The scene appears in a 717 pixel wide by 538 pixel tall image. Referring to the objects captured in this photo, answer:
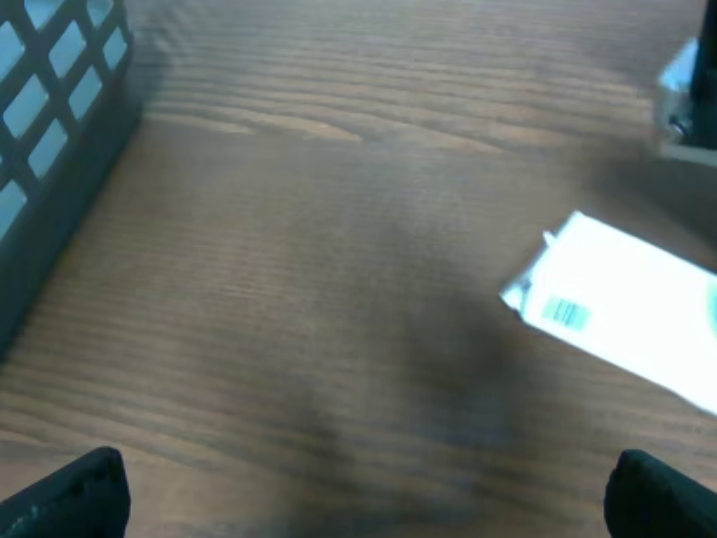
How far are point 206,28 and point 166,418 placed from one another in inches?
10.02

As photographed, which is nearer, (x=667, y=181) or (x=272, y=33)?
(x=667, y=181)

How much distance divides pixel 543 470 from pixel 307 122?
0.684 feet

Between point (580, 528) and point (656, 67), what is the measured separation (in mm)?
261

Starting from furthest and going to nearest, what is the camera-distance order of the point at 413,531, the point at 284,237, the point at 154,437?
the point at 284,237 > the point at 154,437 > the point at 413,531

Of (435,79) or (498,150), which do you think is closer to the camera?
(498,150)

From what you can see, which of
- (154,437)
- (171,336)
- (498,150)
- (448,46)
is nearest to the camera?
(154,437)

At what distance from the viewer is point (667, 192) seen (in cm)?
27.1

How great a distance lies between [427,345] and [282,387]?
0.061 metres

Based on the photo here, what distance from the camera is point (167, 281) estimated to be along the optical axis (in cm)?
25.6

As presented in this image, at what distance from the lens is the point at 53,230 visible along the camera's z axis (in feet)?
0.826

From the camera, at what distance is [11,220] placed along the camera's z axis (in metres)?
0.221

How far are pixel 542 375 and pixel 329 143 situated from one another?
159 millimetres

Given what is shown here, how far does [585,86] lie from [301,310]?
0.675ft

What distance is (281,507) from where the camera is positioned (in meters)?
0.199

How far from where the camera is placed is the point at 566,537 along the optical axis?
0.621 feet

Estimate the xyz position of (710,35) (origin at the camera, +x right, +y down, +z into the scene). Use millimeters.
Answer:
(91, -60, 145)

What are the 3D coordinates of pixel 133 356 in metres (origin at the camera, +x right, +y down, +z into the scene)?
(-0.094, 0.036, 0.235)

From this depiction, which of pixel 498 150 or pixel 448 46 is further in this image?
pixel 448 46

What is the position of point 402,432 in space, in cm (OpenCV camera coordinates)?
(1.7, 6.2, 21.2)

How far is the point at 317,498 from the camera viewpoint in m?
0.200

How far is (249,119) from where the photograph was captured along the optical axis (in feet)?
1.025

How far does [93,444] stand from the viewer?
0.215 metres
